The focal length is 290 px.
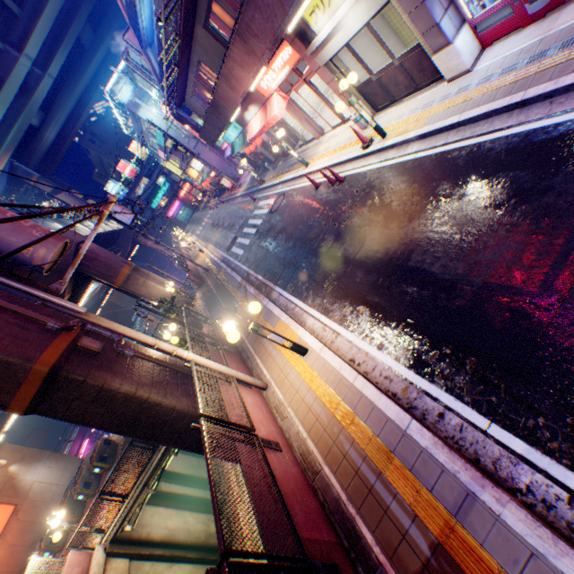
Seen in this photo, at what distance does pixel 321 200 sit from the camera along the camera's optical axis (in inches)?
463

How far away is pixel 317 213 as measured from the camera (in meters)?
11.5

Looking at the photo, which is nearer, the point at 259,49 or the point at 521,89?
the point at 521,89

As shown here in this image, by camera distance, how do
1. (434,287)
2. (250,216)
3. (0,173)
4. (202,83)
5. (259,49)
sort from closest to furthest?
(434,287) < (259,49) < (202,83) < (250,216) < (0,173)

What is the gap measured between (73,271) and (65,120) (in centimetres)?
5625

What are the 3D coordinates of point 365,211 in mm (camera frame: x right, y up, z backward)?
(2363, 2282, -8641)

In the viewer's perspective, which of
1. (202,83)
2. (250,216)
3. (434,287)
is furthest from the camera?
(250,216)

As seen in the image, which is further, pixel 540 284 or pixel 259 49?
pixel 259 49

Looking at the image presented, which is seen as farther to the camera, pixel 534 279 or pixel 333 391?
pixel 333 391

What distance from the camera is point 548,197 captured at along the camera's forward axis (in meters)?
4.51

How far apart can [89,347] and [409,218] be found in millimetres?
9069

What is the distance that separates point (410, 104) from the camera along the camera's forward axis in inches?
360

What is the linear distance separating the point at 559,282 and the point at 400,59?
7939 millimetres

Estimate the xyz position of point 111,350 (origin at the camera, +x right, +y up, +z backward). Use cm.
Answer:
(-532, -192, -871)

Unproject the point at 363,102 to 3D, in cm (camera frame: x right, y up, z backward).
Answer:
(283, 680, -1059)

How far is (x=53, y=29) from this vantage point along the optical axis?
106ft

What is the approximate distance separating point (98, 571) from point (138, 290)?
46.9 feet

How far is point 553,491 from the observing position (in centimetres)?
301

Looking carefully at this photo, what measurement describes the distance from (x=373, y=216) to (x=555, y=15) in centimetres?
526

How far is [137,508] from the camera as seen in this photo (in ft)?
43.2

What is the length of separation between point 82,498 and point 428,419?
20.4 m

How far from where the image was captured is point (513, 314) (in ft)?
13.5

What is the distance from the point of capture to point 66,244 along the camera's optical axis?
19.1 ft
